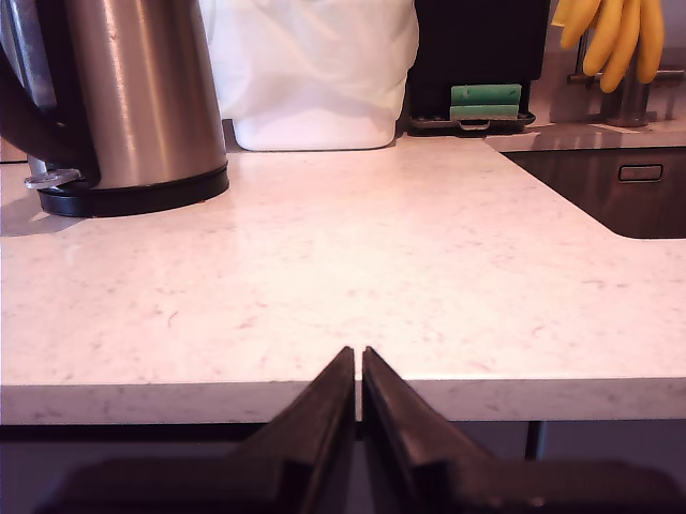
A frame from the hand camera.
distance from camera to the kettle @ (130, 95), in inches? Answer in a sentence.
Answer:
In this image, the depth of the kettle @ (130, 95) is roughly 13 inches.
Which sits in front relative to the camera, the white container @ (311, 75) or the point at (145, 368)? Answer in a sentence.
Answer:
Comparing how far the white container @ (311, 75) and the point at (145, 368) are from the camera, the nearer is the point at (145, 368).
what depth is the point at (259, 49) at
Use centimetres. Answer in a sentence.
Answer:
The camera is separated from the point at (259, 49) by 56 centimetres.
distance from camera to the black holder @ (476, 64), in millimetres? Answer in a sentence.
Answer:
Relative to the camera, the black holder @ (476, 64) sits at a depth of 686 millimetres.
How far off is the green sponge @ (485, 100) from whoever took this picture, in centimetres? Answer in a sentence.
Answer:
The green sponge @ (485, 100) lies at roughly 69 centimetres from the camera.
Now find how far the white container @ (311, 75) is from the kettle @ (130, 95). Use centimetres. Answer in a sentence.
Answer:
The direct distance between the kettle @ (130, 95) and the white container @ (311, 75) works out to 27 centimetres.
